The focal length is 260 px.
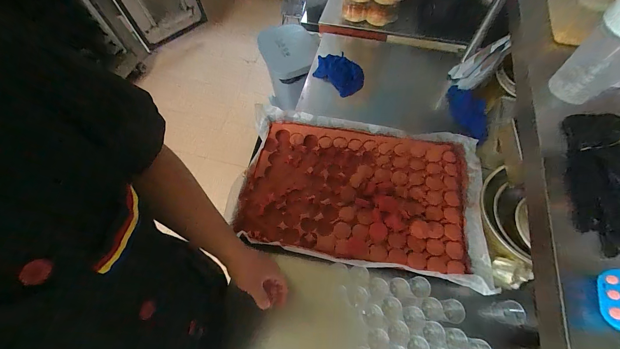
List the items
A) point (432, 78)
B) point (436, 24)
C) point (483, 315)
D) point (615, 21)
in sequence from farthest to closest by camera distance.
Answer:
point (432, 78) > point (436, 24) > point (483, 315) > point (615, 21)

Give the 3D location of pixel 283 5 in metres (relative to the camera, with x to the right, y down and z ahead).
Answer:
(-0.206, -1.310, 2.042)

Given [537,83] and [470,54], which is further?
[470,54]

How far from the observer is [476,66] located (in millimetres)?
831

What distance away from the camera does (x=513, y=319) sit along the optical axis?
57.3cm

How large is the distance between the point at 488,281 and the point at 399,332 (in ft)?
0.731

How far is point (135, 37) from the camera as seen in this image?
5.580 ft

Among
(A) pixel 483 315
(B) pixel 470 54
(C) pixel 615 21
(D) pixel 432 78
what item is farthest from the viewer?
(D) pixel 432 78

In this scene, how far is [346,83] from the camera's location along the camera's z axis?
89.1 centimetres

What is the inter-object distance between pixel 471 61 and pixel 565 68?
45.2cm

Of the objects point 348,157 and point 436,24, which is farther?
point 436,24

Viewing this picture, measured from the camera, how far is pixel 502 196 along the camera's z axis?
644 mm

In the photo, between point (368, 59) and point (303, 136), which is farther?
point (368, 59)

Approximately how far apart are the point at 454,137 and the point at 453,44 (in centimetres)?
43.7

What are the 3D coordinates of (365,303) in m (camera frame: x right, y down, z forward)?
(0.127, 0.296, 0.604)

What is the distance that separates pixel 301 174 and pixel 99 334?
1.803 feet

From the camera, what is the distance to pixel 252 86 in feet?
6.470

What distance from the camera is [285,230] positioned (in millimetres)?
672

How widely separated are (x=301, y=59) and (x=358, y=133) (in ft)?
2.732

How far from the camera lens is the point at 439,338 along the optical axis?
1.850 feet

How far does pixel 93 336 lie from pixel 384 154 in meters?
0.680

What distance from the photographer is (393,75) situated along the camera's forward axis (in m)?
1.178

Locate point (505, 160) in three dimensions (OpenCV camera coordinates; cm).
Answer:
(48.9, -3.5, 65.8)
